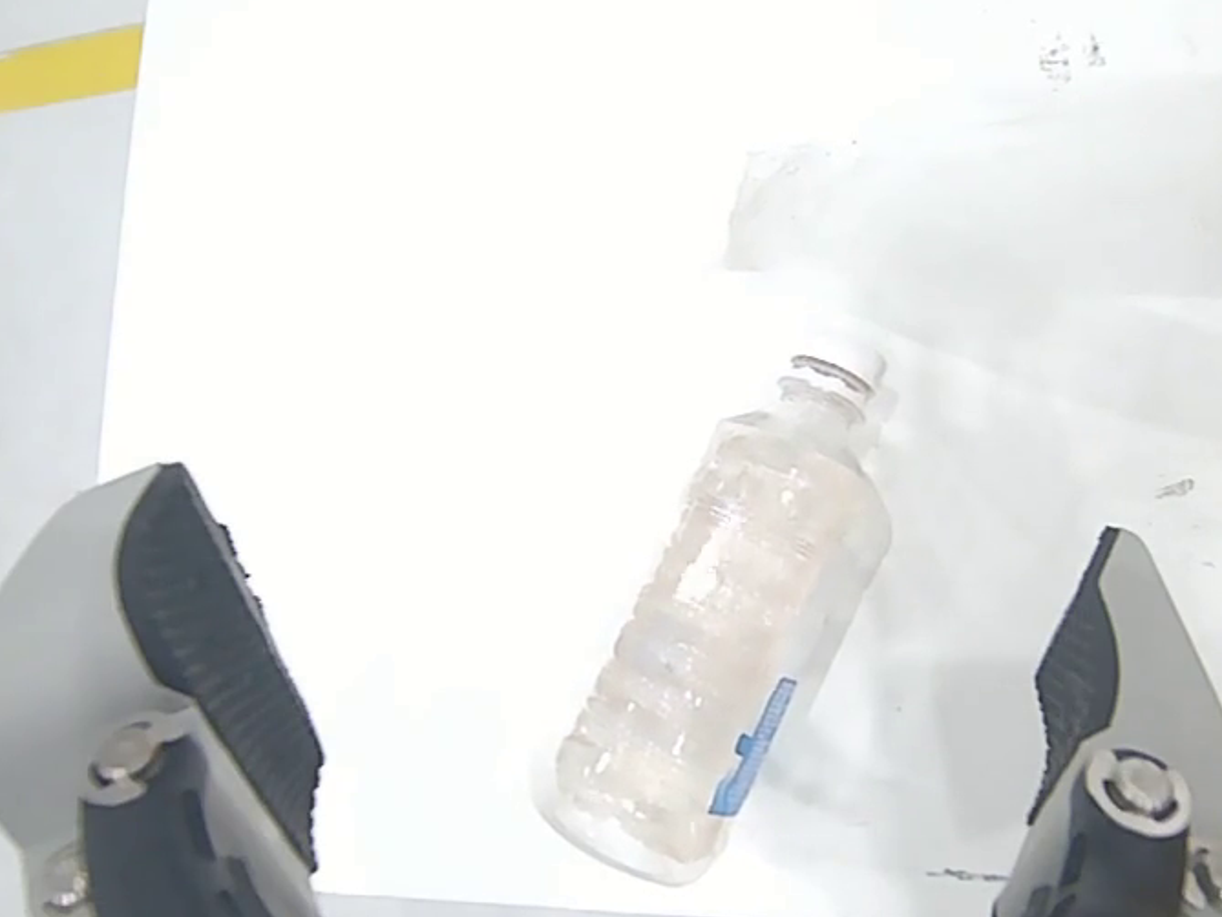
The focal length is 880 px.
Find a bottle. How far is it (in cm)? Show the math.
Location: (731, 636)
Opposite edges: (616, 865), (872, 346)
Apparent span = √((872 − 616)² + (865 − 346)²) = 579 px
Physical span ≈ 18.4 cm
Distance from the camera = focal length × physical span / apparent span = 880 × 18.4 / 579 = 28.0 cm
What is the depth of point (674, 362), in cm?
33.8
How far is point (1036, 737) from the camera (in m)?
0.297
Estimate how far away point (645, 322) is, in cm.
34.2
